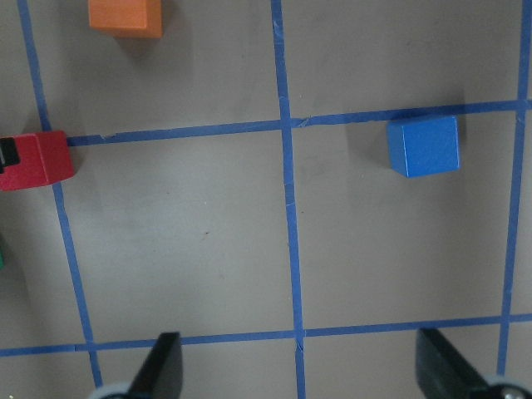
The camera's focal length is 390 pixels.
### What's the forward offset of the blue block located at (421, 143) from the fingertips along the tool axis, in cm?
approx. 19.4 cm

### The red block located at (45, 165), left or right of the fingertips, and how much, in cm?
left 21.6 cm

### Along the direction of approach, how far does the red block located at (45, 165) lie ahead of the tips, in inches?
approx. 7.9 in

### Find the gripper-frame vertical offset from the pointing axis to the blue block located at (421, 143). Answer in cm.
up 8.7 cm

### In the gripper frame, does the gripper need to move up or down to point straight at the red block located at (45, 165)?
up

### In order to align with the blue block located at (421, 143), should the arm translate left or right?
right

